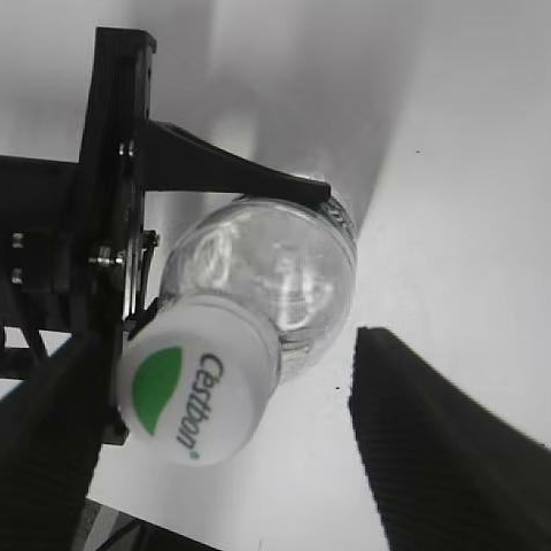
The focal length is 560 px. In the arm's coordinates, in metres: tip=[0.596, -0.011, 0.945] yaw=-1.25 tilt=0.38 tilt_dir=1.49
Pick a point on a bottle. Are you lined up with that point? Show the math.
Bottle: pixel (258, 278)
Spot straight below the gripper: (229, 372)
Gap right in the image: about -0.003 m
Gap up in the image: about 0.010 m
Image right, in the arm's axes = (cos(yaw), sin(yaw)) = (cos(-1.25), sin(-1.25)) = (0.315, -0.949)
Image up, in the arm's axes = (-sin(yaw), cos(yaw)) = (0.949, 0.315)
Move = gap right * image right + gap up * image up = -0.003 * (0.315, -0.949) + 0.010 * (0.949, 0.315) = (0.009, 0.006) m
New position = tip + move = (0.596, -0.011) + (0.009, 0.006) = (0.605, -0.005) m
Distance to move = sqrt(0.009^2 + 0.006^2) = 0.011 m
Lined up (within 0.02 m)? 0.011 < 0.02, so yes
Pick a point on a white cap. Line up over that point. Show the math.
White cap: pixel (198, 373)
Spot straight below the gripper: (229, 372)
Gap right in the image: about 0.001 m
Gap up in the image: about 0.010 m
Image right, in the arm's axes = (cos(yaw), sin(yaw)) = (cos(-1.25), sin(-1.25)) = (0.315, -0.949)
Image up, in the arm's axes = (-sin(yaw), cos(yaw)) = (0.949, 0.315)
Move = gap right * image right + gap up * image up = 0.001 * (0.315, -0.949) + 0.010 * (0.949, 0.315) = (0.010, 0.002) m
New position = tip + move = (0.596, -0.011) + (0.010, 0.002) = (0.606, -0.009) m
Distance to move = sqrt(0.010^2 + 0.002^2) = 0.010 m
Lined up before the move (within 0.02 m)? 0.010 < 0.02, so yes
